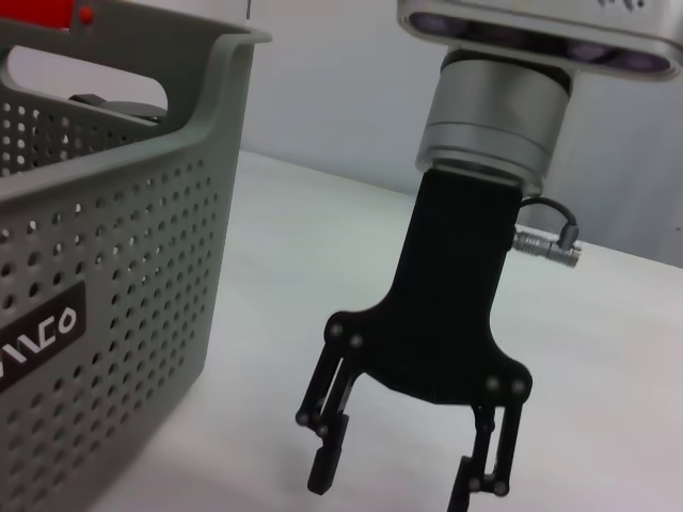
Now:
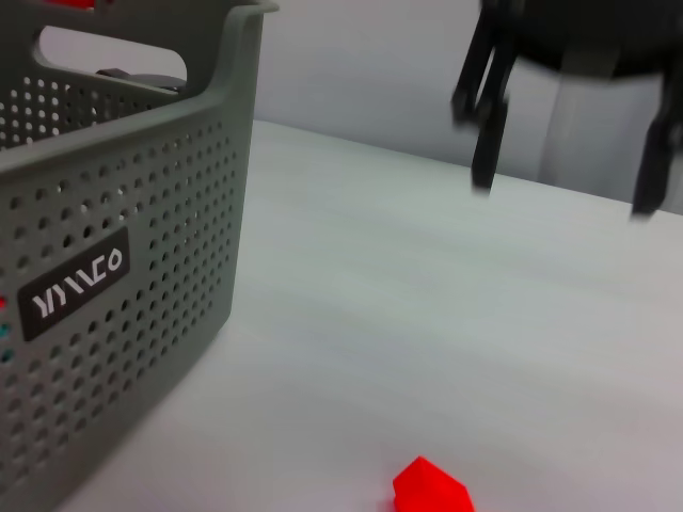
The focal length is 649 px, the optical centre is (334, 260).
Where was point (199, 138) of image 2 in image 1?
[175, 178]
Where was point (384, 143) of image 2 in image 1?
[373, 180]
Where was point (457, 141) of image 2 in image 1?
hidden
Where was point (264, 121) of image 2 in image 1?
[249, 152]
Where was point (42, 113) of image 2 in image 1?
[6, 140]
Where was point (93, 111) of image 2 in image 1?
[64, 139]
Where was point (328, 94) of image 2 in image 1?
[316, 128]
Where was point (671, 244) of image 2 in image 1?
[669, 298]
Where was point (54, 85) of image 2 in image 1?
[22, 110]
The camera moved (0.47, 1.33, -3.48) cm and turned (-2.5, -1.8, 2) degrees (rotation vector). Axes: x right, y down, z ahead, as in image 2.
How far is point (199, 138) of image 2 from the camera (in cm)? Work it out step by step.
In image 1: (175, 178)
Lens distortion: small
Corrected for the turn = (175, 178) rotated by (2.5, 1.8, -2) degrees = (192, 155)
Parallax in y = 155 − 138 = 17 px
Pixels from centre = 155 − 260 = -105 px
Depth = (focal length × move down − pixels from centre × move ahead) / parallax = (649 × 1.33 − (-105) × (-3.48)) / 17 = (863.17 − 365.4) / 17 = 497.77 / 17 = 29.3 cm
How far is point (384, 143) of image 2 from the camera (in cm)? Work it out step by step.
In image 1: (373, 180)
Lens distortion: small
Corrected for the turn = (373, 180) rotated by (2.5, 1.8, -2) degrees = (390, 149)
Parallax in x = 390 − 384 = 6 px, too small to triangulate
Depth ≈ 88.0 cm
